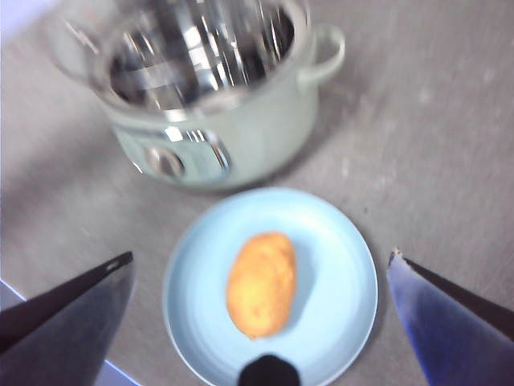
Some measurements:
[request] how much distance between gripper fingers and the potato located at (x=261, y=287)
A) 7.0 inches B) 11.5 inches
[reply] A) 7.0 inches
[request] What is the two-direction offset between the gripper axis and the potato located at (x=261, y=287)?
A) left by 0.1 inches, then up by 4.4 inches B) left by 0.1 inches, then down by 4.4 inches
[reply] B) left by 0.1 inches, then down by 4.4 inches
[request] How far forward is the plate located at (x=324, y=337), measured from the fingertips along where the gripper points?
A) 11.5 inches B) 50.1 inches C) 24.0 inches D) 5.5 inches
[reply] D) 5.5 inches
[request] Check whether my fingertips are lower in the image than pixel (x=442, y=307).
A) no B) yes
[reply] A) no
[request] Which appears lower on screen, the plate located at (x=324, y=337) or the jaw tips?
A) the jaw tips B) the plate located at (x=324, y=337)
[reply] B) the plate located at (x=324, y=337)
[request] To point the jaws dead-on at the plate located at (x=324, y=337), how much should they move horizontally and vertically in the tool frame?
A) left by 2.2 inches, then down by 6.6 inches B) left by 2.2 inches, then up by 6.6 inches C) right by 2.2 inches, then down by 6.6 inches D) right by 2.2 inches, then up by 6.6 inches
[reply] C) right by 2.2 inches, then down by 6.6 inches
